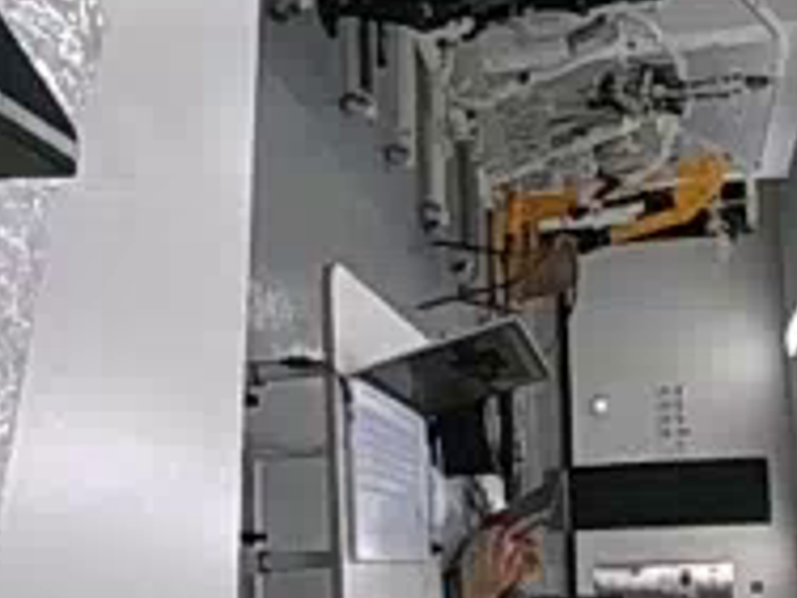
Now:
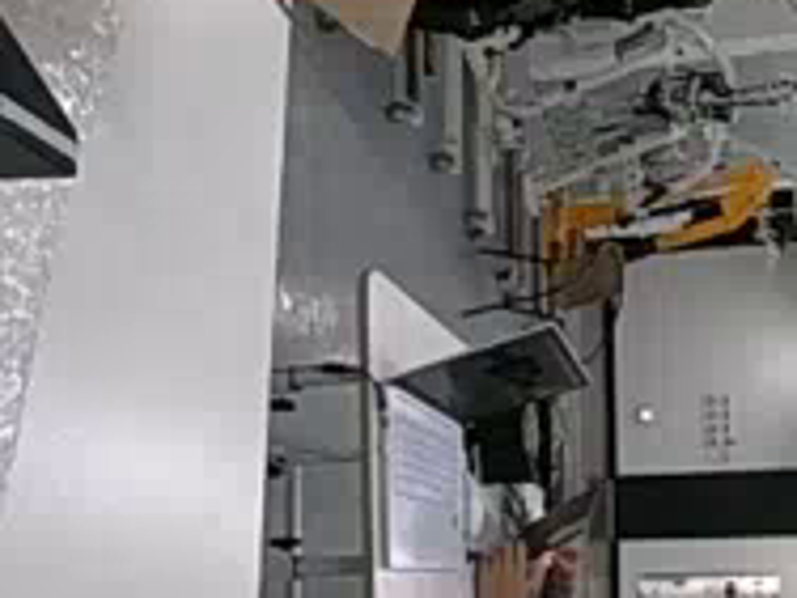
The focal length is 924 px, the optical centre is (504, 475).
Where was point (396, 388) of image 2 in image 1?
[360, 381]
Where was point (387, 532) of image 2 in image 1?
[354, 525]
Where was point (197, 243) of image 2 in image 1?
[176, 241]
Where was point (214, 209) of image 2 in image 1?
[192, 207]
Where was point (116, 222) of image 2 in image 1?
[100, 221]
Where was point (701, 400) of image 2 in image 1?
[654, 391]
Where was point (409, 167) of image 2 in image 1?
[363, 159]
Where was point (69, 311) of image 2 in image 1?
[58, 310]
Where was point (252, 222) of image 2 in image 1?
[228, 219]
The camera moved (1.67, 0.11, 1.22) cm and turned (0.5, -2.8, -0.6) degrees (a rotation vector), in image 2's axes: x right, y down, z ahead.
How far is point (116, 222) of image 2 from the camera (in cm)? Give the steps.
Same point in image 1: (100, 221)
Lens distortion: small
Without the rotation = (100, 221) rotated by (-0.5, 2.8, 0.6) degrees = (156, 231)
Shift in x = 156 - 116 = 40 px
Pixels from centre = 156 - 504 = -348 px
Depth = (focal length * move right - pixels from centre * move ahead) / shift = (924 * 1.67 - (-348) * 1.22) / 40 = (1543.08 - (-424.56)) / 40 = 1967.64 / 40 = 49.2 cm
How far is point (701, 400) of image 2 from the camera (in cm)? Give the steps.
Same point in image 1: (654, 391)
Lens distortion: small
Without the rotation = (654, 391) rotated by (-0.5, 2.8, 0.6) degrees = (701, 400)
Shift in x = 701 - 701 = 0 px, too small to triangulate
Depth by eye: about 690.0 cm
